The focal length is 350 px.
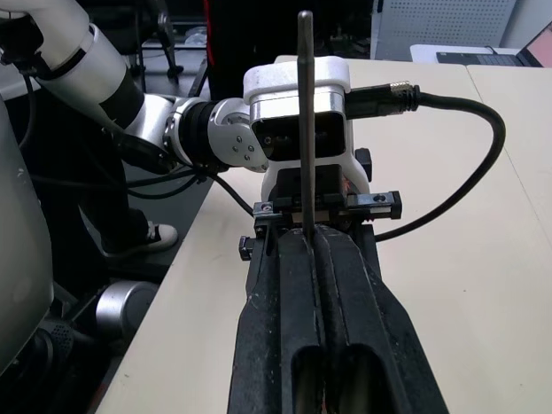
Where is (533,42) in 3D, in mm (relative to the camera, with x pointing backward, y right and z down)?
(-1017, 753, -480)

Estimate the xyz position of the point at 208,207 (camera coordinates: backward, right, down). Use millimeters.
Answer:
(-420, -81, 1)

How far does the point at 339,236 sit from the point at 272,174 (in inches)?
4.22

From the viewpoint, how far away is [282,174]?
177mm

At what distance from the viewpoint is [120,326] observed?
412mm

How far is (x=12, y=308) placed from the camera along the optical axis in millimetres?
254

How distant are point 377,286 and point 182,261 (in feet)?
1.056

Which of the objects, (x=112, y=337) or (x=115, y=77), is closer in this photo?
(x=115, y=77)

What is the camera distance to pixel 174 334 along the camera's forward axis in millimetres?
309

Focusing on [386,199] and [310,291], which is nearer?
[310,291]

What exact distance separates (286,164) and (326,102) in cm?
4.3

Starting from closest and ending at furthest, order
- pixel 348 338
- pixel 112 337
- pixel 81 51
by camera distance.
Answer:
pixel 348 338 → pixel 81 51 → pixel 112 337

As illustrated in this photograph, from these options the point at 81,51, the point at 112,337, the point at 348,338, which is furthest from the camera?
the point at 112,337

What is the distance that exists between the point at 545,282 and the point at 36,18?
47.9 cm

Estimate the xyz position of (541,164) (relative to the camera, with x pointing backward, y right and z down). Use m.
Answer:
(-0.467, 0.357, -0.057)

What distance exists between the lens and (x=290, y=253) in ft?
0.247

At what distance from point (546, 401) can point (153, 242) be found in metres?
1.228

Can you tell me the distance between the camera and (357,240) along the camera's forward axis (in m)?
0.162

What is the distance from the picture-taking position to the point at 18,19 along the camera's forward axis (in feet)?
0.749

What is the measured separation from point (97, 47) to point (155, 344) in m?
0.250

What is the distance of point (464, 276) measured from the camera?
1.124ft

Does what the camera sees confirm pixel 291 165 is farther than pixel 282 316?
Yes

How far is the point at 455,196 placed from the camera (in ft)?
0.657
